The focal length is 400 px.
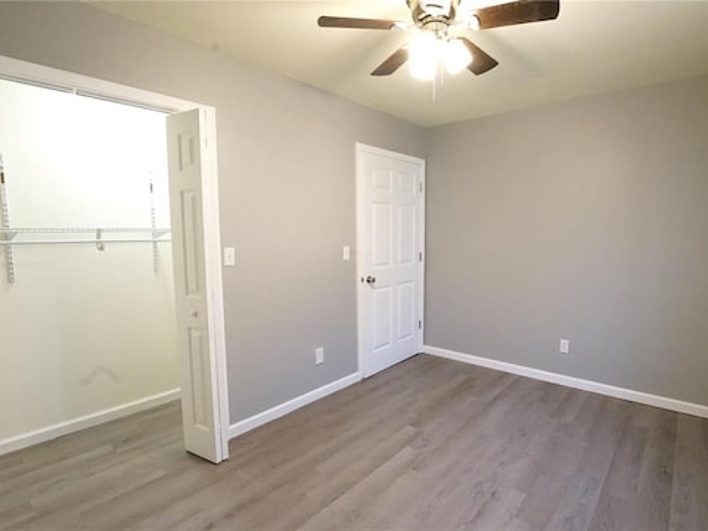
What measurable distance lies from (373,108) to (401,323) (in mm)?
2098

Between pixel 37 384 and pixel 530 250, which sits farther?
pixel 530 250

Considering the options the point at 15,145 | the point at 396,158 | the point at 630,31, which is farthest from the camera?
the point at 396,158

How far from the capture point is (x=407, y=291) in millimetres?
4122

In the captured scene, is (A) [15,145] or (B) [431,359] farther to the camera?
(B) [431,359]

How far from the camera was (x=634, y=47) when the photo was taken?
2.20m

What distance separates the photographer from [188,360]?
2.52m

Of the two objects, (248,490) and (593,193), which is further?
(593,193)

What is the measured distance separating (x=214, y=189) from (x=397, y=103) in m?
1.80

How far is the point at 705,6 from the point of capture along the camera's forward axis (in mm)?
1756

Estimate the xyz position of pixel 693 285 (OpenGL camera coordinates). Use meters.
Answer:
(2.47, -0.15, -2.68)

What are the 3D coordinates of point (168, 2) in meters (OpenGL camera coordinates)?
(-0.87, 1.26, -1.98)

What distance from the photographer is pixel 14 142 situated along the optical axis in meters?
2.61

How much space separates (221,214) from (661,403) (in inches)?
138

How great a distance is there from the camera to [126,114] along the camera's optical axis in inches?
121

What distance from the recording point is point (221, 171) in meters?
2.55

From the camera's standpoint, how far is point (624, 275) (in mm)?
2984

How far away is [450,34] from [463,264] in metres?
2.40

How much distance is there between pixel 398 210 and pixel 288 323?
162 cm

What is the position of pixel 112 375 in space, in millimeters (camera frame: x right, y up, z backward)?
(-1761, -811, -3089)

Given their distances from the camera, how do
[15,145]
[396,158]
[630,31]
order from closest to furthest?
1. [630,31]
2. [15,145]
3. [396,158]

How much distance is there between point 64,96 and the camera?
2.79 metres

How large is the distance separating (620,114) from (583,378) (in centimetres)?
217
